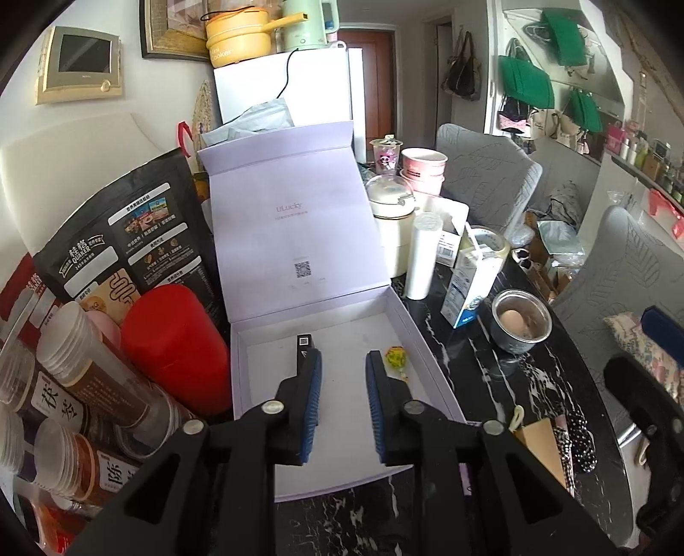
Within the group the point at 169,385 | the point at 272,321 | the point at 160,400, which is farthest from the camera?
the point at 272,321

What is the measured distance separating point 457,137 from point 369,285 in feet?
2.18

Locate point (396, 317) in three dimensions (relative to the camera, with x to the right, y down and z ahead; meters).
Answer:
(0.076, 0.038, 0.352)

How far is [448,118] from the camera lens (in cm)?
214.4

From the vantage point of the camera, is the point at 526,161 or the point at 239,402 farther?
the point at 526,161

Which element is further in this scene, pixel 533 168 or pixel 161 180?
pixel 533 168

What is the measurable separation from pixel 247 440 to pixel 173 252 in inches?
11.23

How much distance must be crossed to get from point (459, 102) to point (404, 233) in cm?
223.8

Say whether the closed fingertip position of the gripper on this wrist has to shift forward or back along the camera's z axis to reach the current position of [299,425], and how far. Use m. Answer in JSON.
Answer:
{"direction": "back", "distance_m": 0.057}

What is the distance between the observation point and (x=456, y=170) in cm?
70.1

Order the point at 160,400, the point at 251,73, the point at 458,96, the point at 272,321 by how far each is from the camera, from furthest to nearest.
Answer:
the point at 458,96
the point at 251,73
the point at 272,321
the point at 160,400

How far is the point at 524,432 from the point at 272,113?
2.069ft

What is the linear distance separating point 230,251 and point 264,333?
12.3 cm

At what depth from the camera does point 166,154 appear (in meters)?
0.22

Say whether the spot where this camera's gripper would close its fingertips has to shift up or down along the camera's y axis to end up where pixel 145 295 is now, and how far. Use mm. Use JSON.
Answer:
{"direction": "up", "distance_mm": 29}

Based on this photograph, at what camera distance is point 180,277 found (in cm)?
28.4

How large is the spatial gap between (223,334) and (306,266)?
166mm

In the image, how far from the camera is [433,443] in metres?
0.06

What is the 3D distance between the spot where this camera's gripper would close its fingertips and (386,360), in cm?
21.8

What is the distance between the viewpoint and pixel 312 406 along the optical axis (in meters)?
0.09

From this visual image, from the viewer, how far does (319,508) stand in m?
0.20

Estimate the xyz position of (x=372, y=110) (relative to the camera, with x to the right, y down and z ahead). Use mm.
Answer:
(445, -2538, 3089)

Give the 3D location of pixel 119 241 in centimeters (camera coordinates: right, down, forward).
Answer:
(-25.2, -5.5, 21.6)

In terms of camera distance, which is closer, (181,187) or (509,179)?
(181,187)

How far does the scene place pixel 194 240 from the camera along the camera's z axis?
0.929 ft

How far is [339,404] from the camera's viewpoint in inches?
11.55

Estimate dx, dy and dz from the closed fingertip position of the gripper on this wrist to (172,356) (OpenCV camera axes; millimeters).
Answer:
(-155, 27, 69)
